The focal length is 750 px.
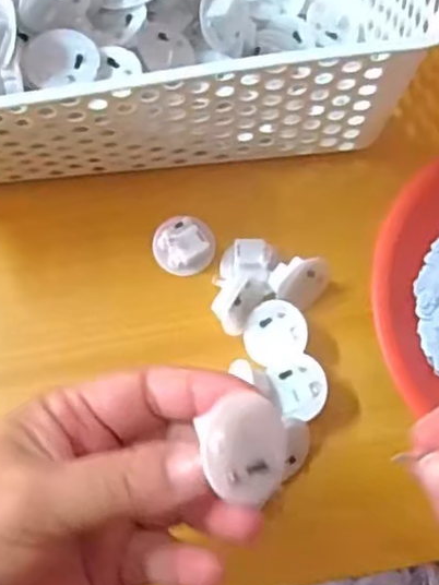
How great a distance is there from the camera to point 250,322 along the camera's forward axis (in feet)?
1.23

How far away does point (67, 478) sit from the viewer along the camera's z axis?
0.729ft

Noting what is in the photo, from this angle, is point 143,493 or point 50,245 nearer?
point 143,493

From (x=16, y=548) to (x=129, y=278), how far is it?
0.655 feet

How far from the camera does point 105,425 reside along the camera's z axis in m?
0.26

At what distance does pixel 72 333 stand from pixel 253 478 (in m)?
0.19

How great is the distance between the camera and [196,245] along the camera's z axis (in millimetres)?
387

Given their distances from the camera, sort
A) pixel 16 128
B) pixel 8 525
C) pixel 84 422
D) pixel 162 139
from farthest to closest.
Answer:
pixel 162 139 → pixel 16 128 → pixel 84 422 → pixel 8 525

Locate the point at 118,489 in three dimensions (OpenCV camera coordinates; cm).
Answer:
(-3.0, 5.8, 22.4)

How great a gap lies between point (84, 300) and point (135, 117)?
0.347 feet

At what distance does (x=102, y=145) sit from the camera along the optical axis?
0.36 m

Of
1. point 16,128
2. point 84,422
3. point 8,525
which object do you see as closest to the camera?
point 8,525

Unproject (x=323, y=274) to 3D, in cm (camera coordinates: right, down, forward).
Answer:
(5.3, -0.9, 38.3)

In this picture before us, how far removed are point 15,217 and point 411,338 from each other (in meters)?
0.22

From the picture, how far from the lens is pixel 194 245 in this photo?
38.7cm

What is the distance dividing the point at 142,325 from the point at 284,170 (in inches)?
4.65

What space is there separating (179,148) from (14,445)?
0.20 m

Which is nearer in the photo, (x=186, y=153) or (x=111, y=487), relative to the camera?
(x=111, y=487)

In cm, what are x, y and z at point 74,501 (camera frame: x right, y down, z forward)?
(-4.2, 6.1, 22.0)

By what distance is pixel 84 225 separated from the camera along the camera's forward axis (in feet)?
1.33

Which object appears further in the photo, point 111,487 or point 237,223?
point 237,223

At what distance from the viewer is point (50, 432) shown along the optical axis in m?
0.25

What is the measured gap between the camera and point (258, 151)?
15.87 inches
